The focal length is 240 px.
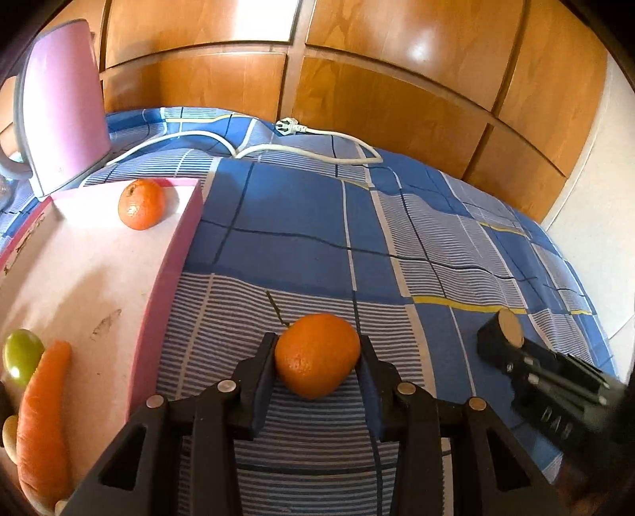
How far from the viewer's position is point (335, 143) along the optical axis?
0.306 metres

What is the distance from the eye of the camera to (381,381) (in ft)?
0.265

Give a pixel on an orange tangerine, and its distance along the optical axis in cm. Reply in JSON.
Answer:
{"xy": [316, 354], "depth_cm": 9.2}

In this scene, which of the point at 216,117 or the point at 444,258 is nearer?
the point at 444,258

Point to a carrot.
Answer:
[42, 417]

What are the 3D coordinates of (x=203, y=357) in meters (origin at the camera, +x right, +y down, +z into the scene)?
(-0.055, 0.040, 0.107)

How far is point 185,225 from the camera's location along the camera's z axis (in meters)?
0.132

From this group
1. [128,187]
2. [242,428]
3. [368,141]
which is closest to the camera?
[242,428]

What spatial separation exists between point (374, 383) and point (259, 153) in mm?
241

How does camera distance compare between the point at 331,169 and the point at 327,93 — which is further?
the point at 327,93

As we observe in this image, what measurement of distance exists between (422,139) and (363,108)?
123 millimetres

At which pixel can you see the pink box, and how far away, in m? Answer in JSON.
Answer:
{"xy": [175, 246], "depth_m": 0.117}

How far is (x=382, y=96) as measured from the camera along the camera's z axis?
0.306 m

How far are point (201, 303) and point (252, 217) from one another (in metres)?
0.087

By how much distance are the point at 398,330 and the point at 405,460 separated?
0.103 metres

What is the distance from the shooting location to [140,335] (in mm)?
77

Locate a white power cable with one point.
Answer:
(310, 151)

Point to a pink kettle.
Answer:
[66,107]

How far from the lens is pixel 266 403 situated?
8.1 cm

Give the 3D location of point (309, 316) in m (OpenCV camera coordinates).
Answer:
(-0.003, 0.017, 0.107)

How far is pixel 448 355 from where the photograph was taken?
0.449ft

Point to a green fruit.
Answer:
(22, 357)

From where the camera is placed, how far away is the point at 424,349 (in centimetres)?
13.8
